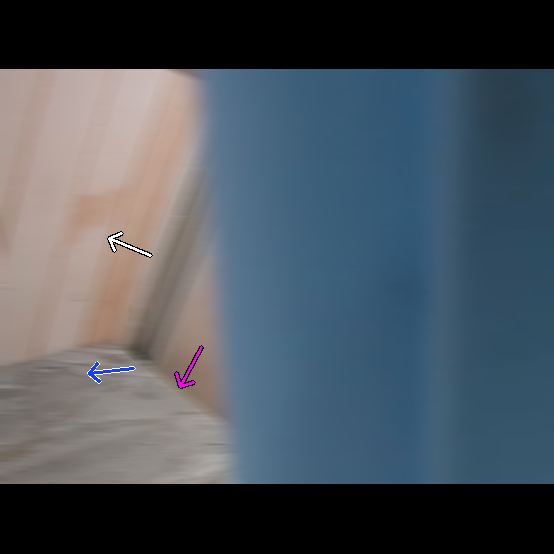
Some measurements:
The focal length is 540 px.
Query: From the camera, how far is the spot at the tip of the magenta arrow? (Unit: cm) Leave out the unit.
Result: 83.4
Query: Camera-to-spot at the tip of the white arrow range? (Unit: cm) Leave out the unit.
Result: 70.1
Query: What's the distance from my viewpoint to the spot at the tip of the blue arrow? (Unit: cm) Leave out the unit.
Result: 70.4
